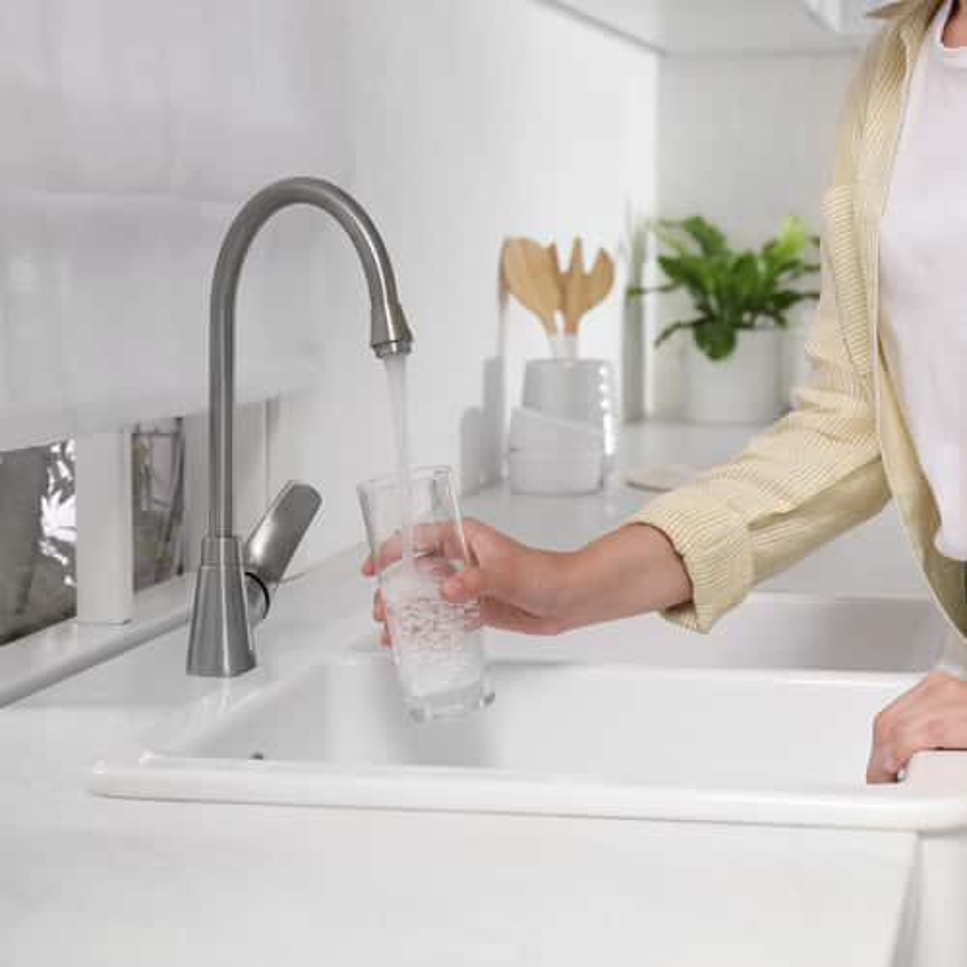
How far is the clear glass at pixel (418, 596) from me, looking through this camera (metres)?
1.766 metres

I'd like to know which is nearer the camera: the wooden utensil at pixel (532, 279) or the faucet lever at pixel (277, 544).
the faucet lever

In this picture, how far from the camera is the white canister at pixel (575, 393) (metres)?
3.019 metres

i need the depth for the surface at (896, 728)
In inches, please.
67.7 inches

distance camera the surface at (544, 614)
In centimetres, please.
184.4 centimetres

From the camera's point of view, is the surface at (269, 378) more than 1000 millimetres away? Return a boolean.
true

